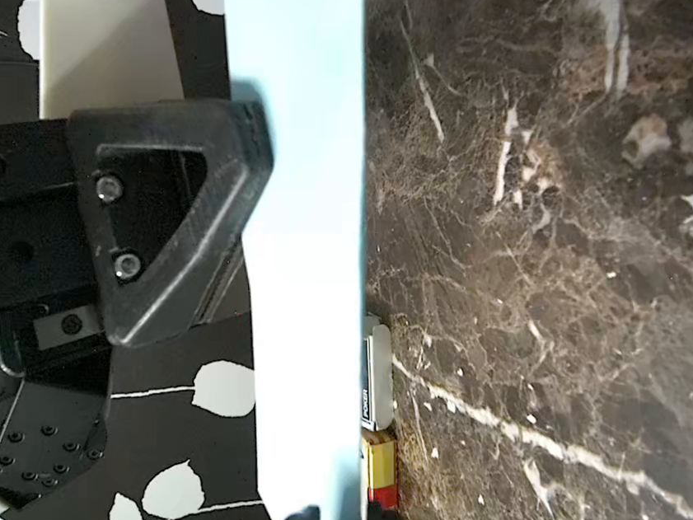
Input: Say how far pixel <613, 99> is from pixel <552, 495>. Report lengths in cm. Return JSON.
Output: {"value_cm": 13.8}
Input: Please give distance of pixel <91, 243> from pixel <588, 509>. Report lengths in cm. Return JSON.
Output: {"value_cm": 18.4}
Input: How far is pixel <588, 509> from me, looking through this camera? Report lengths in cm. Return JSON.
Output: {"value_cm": 20.2}
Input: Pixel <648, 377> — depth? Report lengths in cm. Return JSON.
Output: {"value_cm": 17.2}
